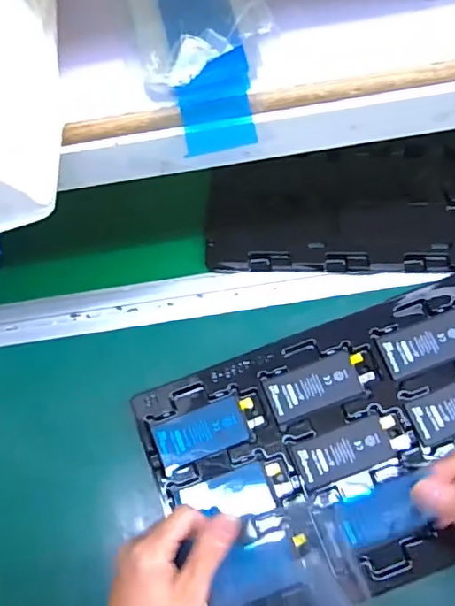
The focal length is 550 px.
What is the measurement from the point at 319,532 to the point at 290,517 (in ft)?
0.087

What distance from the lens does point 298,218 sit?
1.839 ft

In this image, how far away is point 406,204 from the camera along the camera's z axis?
0.552 m

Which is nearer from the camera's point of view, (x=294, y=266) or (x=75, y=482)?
(x=294, y=266)

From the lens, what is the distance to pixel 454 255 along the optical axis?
523 millimetres

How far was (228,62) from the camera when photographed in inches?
12.81

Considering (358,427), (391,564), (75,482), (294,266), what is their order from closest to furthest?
(391,564) < (358,427) < (294,266) < (75,482)

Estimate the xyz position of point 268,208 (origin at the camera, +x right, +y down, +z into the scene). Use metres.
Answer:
(0.043, -0.094, 0.565)

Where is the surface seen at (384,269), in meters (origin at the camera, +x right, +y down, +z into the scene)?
(0.155, -0.032, 0.536)

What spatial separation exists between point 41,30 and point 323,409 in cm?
34.3

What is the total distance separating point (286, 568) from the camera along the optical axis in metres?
0.435

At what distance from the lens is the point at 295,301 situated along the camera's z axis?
534mm

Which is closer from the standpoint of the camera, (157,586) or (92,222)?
(157,586)

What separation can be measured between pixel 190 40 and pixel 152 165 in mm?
83

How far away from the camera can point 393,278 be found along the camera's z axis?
528 millimetres

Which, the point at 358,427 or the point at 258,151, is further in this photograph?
the point at 358,427

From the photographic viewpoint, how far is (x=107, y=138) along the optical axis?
0.354m

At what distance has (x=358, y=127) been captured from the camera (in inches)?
14.55

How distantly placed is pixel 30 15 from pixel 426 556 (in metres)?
0.454

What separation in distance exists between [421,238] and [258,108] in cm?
26.6

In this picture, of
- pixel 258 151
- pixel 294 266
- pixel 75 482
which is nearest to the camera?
pixel 258 151

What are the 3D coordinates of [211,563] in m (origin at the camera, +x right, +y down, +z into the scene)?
(-0.011, 0.174, 0.347)

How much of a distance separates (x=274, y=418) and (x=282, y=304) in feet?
0.394
